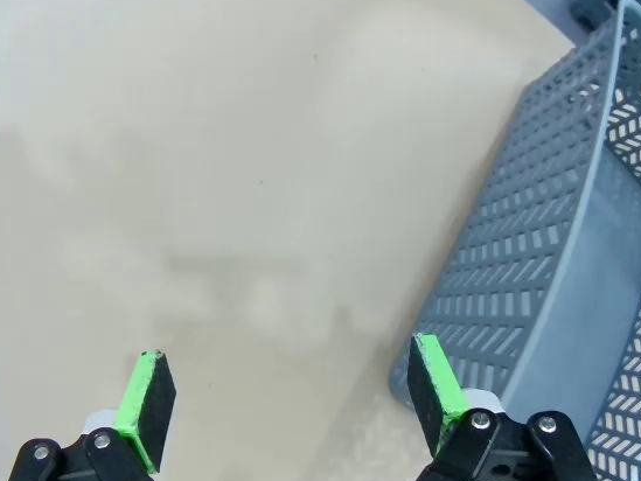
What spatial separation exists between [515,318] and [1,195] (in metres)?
0.30

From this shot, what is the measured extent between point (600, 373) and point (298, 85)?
0.33 m

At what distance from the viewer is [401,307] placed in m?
0.26

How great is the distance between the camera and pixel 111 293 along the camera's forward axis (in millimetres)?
227

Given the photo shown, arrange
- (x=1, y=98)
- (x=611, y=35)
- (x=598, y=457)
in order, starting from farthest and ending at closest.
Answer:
(x=598, y=457) → (x=1, y=98) → (x=611, y=35)

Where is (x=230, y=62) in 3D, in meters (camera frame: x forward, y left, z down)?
(0.260, 0.059, -0.118)

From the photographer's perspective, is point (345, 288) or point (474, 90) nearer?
point (345, 288)

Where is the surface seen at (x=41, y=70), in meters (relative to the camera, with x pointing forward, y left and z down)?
(0.231, 0.191, -0.118)

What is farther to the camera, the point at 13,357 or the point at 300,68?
the point at 300,68

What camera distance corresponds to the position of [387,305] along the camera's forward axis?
10.32 inches

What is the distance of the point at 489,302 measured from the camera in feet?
0.63

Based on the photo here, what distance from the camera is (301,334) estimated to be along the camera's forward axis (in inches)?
9.78

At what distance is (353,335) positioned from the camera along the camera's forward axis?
25.5 cm

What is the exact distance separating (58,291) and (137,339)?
0.06 meters

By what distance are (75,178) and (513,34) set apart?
1.194 ft

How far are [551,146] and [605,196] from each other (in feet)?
0.52

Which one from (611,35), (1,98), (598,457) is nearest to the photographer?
(611,35)

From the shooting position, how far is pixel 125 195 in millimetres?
236

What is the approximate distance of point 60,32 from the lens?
237 millimetres

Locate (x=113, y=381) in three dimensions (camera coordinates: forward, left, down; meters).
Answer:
(0.221, 0.121, 0.083)

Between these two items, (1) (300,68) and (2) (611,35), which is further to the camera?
(1) (300,68)

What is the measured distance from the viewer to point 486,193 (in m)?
0.28

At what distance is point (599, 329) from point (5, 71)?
19.78 inches
